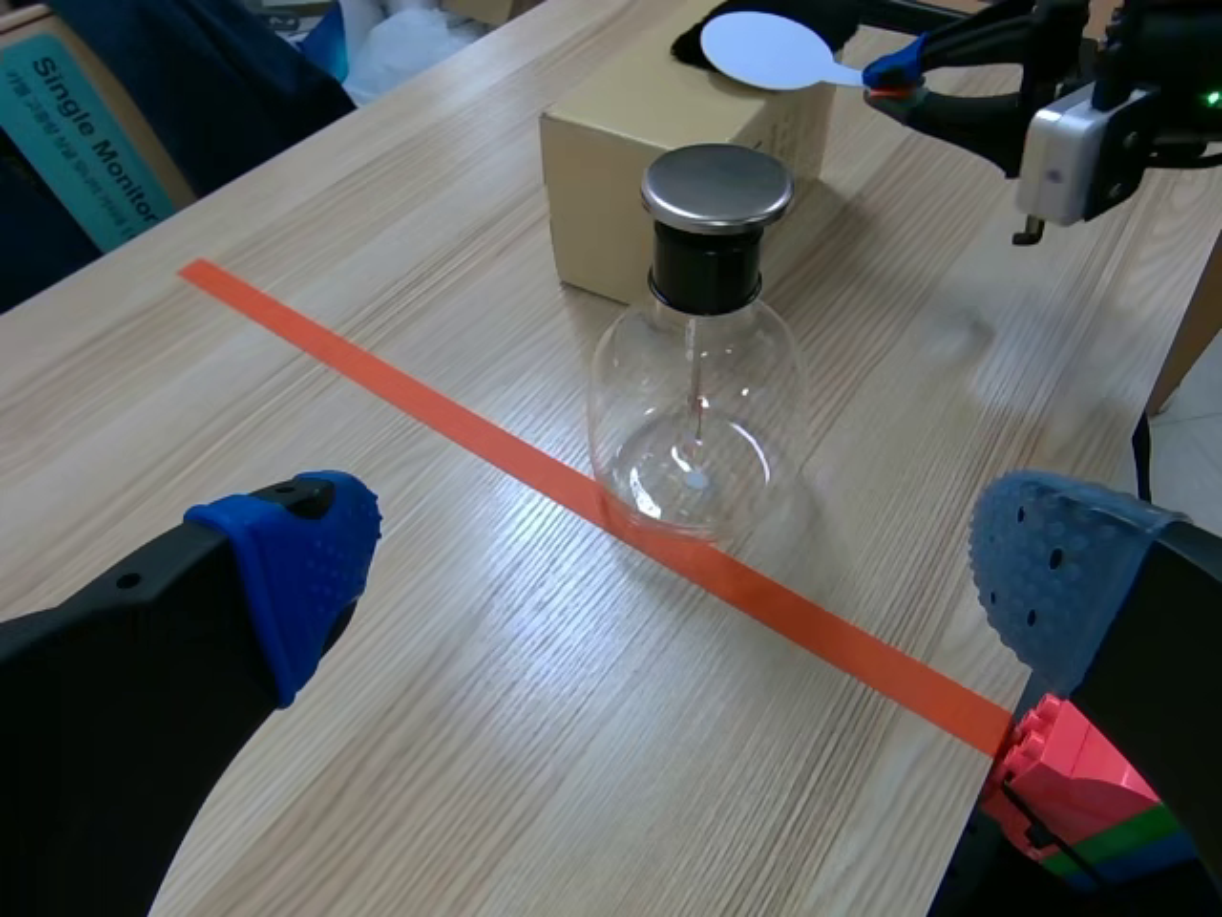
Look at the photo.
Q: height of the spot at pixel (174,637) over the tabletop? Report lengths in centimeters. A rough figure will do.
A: 22 centimetres
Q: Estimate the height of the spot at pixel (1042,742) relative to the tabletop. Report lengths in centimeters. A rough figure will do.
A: 2 centimetres
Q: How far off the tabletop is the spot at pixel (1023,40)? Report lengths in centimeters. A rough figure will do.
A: 14 centimetres
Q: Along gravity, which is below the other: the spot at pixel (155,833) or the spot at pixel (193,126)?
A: the spot at pixel (193,126)
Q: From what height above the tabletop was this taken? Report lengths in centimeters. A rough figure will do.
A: 29 centimetres
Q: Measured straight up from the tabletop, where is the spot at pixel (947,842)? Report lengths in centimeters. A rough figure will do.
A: 0 centimetres
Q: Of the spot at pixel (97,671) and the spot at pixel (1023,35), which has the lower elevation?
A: the spot at pixel (1023,35)
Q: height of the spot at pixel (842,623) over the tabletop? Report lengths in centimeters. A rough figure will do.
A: 0 centimetres
